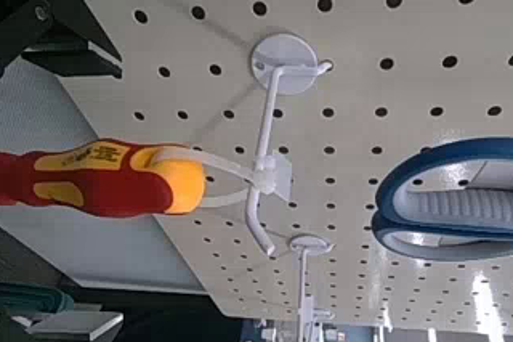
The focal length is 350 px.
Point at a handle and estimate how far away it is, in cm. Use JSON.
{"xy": [98, 175], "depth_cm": 12.5}
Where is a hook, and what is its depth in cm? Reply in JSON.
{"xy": [265, 127], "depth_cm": 14.6}
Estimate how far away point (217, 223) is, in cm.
30.1
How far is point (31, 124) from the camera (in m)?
0.275
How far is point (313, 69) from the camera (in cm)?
17.0
